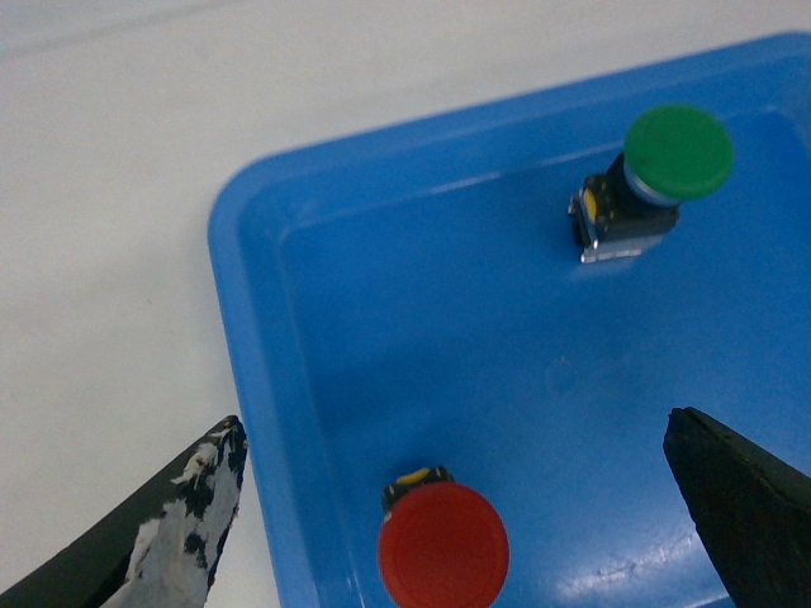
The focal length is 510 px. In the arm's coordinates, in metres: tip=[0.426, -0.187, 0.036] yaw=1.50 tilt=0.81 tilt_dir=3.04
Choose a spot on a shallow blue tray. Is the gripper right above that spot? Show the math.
Shallow blue tray: pixel (254, 367)
Where the gripper would land: (434, 450)
Offset right in the image ≈ -0.074 m
Offset up in the image ≈ 0.034 m
Image right, in the arm's axes = (cos(yaw), sin(yaw)) = (cos(1.50), sin(1.50)) = (0.071, 0.997)
Image up, in the arm's axes = (-sin(yaw), cos(yaw)) = (-0.997, 0.071)
Move = offset right · image right + offset up · image up = -0.074 · (0.071, 0.997) + 0.034 · (-0.997, 0.071) = (-0.039, -0.071) m
Goal = tip + move = (0.426, -0.187) + (-0.039, -0.071) = (0.387, -0.258) m
Length of the move = √((-0.039)² + (-0.071)²) = 0.081 m
Lined up (within 0.02 m)? 0.081 ≥ 0.02, so no
